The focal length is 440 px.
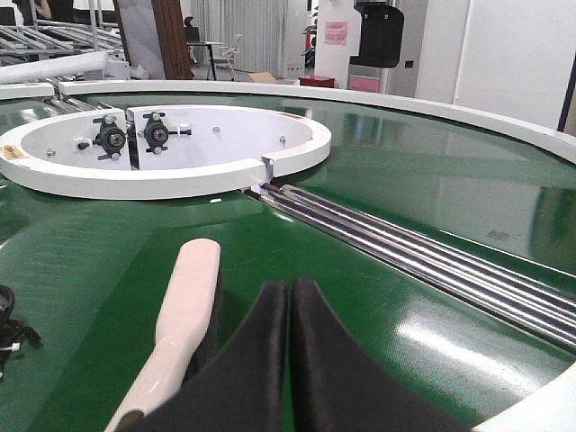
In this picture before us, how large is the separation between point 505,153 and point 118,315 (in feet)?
2.871

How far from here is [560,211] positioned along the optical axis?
665 mm

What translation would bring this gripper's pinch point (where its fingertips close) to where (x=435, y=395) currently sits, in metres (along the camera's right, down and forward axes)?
(0.107, 0.111, 0.206)

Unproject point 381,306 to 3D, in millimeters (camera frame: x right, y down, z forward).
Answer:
(89, 100, 426)

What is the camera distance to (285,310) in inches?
4.12

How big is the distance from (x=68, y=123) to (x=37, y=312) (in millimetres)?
675

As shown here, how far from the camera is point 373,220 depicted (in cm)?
61.5

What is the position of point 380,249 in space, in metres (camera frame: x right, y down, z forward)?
(0.111, 0.058, 0.535)

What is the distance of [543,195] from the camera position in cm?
73.1

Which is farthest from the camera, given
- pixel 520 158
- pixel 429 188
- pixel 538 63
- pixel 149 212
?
pixel 538 63

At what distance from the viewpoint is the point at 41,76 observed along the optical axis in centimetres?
182.2

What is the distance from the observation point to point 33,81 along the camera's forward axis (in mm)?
1816

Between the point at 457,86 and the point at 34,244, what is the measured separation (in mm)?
3529

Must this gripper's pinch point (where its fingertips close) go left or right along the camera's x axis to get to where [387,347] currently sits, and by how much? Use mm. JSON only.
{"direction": "right", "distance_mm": 83}

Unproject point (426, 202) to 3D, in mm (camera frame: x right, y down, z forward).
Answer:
(213, 1, 689)

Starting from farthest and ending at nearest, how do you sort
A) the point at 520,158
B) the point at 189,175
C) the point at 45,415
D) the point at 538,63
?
the point at 538,63, the point at 520,158, the point at 189,175, the point at 45,415

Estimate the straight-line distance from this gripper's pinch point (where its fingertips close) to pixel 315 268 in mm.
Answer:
373

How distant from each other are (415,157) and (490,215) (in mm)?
308

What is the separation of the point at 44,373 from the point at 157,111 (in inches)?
35.01

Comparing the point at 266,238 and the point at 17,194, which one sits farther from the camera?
the point at 17,194

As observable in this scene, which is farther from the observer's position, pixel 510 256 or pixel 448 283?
pixel 510 256

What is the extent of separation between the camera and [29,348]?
1.174 feet

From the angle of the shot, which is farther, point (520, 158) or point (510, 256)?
point (520, 158)

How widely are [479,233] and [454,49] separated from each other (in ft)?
10.739

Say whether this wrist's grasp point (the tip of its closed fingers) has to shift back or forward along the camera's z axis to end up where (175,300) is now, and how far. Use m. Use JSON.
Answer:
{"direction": "forward", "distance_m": 0.209}

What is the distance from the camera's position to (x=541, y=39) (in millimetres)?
3002

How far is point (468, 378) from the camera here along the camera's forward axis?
343mm
